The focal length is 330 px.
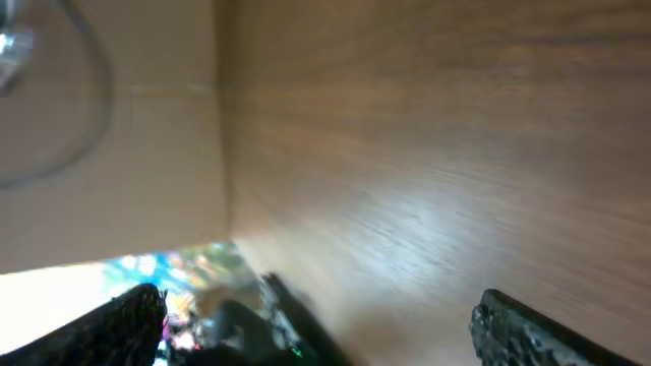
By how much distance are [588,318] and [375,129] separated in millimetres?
184

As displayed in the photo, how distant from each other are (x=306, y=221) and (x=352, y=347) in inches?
6.17

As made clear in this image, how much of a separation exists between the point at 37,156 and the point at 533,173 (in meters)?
0.88

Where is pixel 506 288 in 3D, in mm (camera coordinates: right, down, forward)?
(105, 61, 188)

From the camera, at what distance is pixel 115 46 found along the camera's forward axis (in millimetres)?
711

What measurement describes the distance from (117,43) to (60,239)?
45.8cm

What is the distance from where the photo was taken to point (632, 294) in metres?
0.14

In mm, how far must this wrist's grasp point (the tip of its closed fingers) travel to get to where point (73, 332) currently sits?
58

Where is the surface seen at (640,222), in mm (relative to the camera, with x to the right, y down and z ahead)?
(128, 16, 132)

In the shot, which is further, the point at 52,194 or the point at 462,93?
the point at 52,194

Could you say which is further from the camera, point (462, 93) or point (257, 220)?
point (257, 220)

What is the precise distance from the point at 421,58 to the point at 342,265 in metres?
0.23

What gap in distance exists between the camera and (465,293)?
0.21 m

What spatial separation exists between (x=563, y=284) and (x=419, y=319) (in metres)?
0.12

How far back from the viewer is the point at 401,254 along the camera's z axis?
268 millimetres

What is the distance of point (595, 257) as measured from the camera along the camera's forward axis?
147 mm

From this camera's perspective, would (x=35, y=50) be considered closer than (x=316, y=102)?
No

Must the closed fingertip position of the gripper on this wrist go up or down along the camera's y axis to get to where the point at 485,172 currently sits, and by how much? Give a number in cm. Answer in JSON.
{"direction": "up", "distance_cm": 4.1}

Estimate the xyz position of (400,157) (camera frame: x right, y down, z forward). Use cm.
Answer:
(6.0, -2.0, 25.6)

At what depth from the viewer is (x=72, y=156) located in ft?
2.36

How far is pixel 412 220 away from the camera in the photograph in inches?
9.88

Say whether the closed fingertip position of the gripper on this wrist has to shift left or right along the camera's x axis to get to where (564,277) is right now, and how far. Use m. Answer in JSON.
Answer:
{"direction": "right", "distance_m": 0.118}

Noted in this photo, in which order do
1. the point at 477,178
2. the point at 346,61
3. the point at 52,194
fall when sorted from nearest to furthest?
the point at 477,178 → the point at 346,61 → the point at 52,194

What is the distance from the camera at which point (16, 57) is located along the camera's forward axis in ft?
2.11

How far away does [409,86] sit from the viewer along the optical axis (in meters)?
0.24

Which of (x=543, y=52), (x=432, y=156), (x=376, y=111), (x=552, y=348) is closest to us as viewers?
(x=552, y=348)

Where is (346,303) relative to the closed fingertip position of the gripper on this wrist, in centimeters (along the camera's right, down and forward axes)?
(2.6, 9.7, 26.3)
